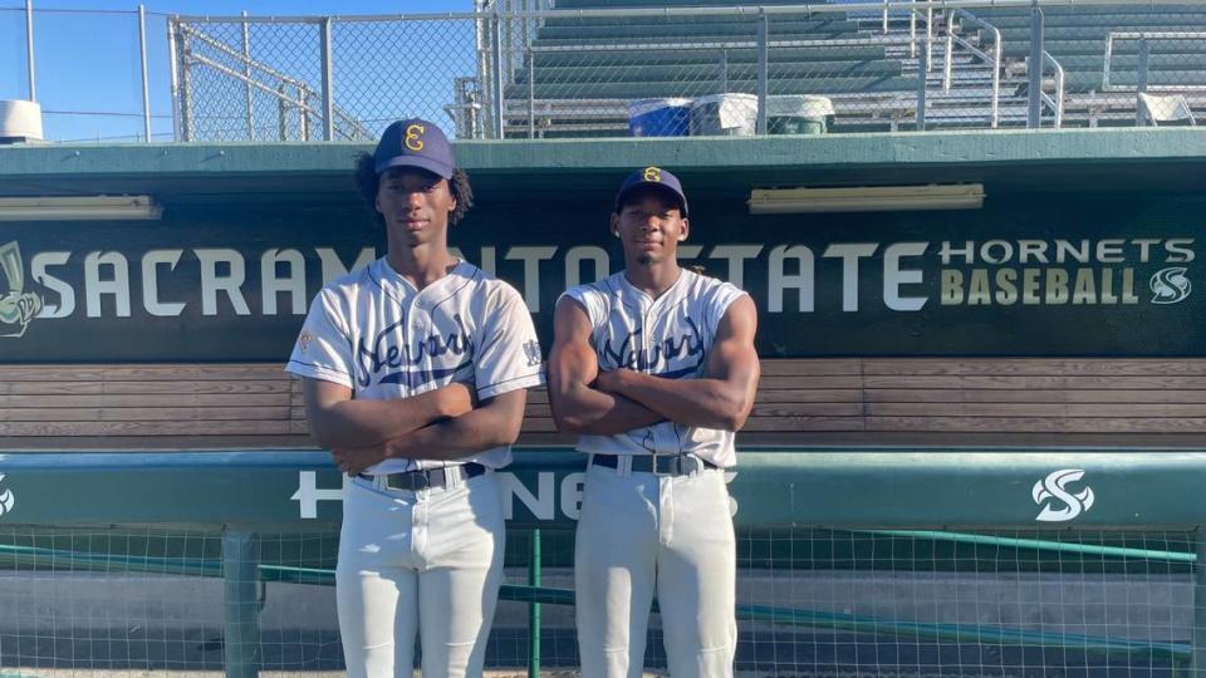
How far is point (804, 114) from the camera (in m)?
4.133
